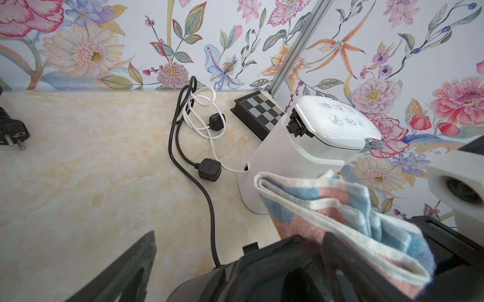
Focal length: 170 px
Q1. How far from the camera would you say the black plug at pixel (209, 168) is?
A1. Somewhere near 349 millimetres.

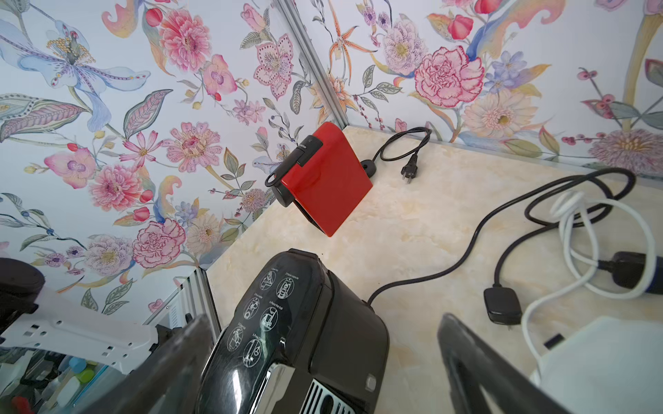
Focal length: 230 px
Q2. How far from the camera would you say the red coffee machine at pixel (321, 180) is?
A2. Somewhere near 537 millimetres.

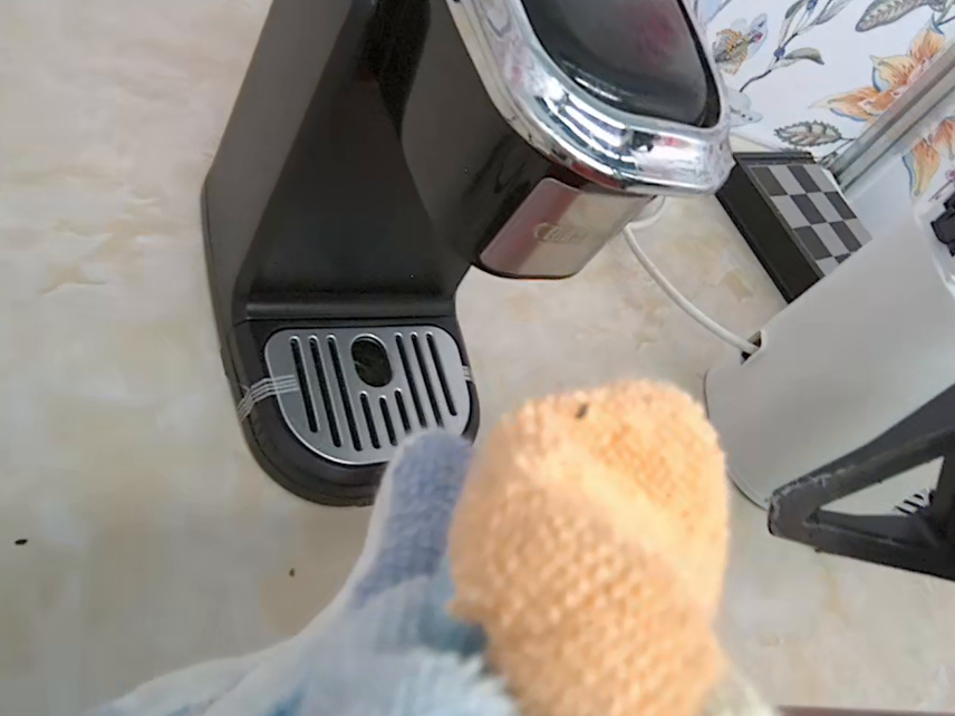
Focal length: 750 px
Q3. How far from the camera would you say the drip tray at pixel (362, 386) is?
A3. Somewhere near 361 millimetres.

